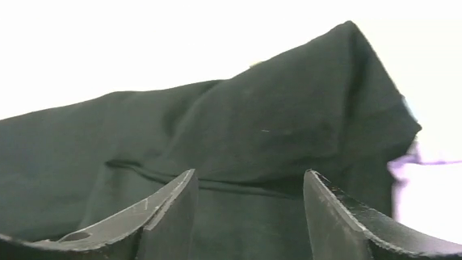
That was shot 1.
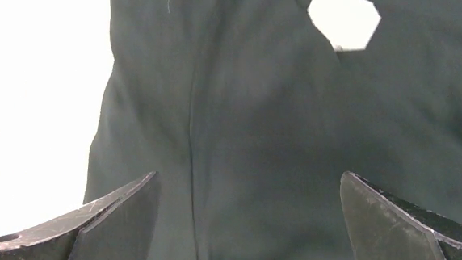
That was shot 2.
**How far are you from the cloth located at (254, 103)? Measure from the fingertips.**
5.9 centimeters

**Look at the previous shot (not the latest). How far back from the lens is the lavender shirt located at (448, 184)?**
17.1 centimeters

